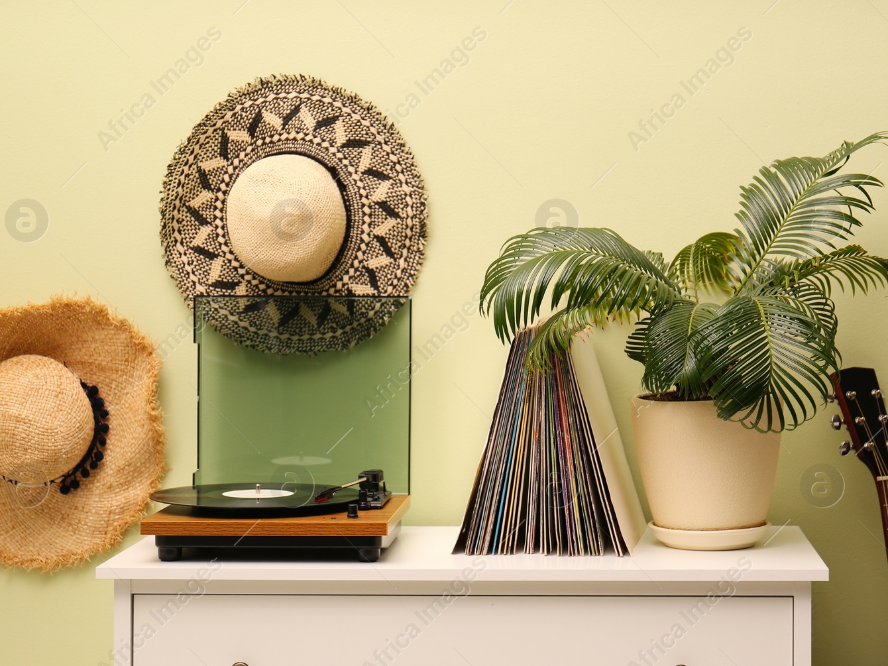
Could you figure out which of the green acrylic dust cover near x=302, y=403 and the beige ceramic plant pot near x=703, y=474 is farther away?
the green acrylic dust cover
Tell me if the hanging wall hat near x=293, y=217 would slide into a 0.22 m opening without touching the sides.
no
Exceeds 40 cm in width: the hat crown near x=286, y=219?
no
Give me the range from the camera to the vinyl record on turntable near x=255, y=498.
137 cm
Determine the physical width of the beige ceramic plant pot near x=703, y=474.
21 cm
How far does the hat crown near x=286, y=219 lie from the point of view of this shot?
147 cm
